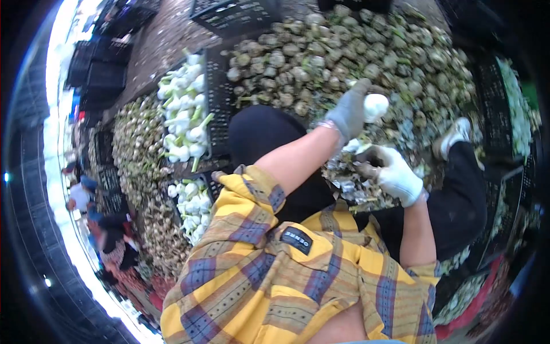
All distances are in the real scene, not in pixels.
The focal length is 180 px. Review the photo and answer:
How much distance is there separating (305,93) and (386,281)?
62.4cm

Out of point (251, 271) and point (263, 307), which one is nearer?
point (263, 307)

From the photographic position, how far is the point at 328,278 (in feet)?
0.623

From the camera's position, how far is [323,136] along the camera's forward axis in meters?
0.275

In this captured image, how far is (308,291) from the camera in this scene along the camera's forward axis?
16.8 cm

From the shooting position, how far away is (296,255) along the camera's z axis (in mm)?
210

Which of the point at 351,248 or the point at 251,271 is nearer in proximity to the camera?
the point at 251,271

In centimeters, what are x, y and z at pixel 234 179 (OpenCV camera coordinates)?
(-6.2, 1.3, 25.8)

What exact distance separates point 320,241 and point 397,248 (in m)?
0.221

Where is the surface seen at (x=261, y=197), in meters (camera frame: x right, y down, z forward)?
(-0.022, 0.039, 0.254)

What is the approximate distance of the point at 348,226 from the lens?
0.338 metres

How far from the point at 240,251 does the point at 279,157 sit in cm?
15.1

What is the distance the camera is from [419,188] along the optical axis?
22.7 cm

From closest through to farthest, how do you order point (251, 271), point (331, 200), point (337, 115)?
point (251, 271)
point (337, 115)
point (331, 200)

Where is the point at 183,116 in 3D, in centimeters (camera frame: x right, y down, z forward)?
(-32.8, -18.7, 53.8)

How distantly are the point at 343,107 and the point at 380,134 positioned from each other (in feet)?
1.272

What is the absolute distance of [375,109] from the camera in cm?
25.1

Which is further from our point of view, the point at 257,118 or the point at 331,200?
the point at 331,200

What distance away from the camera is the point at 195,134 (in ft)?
1.773

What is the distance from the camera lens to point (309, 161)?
0.930 feet

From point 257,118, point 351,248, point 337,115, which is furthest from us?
point 257,118

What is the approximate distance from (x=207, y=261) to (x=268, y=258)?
86mm

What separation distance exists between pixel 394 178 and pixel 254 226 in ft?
0.756
